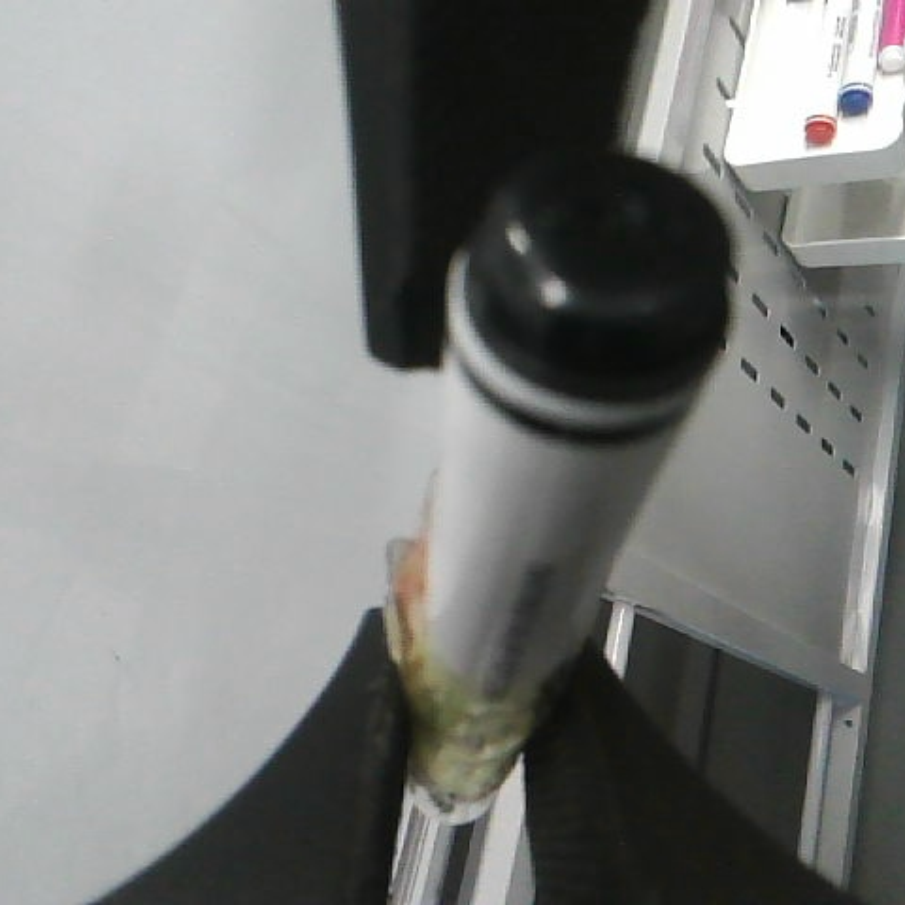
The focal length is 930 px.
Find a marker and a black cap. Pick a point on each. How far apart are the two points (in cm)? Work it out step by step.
Marker: pixel (855, 83), depth ≈ 46.4 cm
Black cap: pixel (598, 255), depth ≈ 4.9 cm
Difference across the image ≈ 23.8 cm
Depth difference = 46.4 - 4.9 = 41.5 cm
Total distance = sqrt(difference across the image^2 + depth difference^2) = sqrt(23.8^2 + 41.5^2) = 47.8 cm
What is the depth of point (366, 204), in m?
0.073
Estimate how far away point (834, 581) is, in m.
0.611
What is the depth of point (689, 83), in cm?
43.9
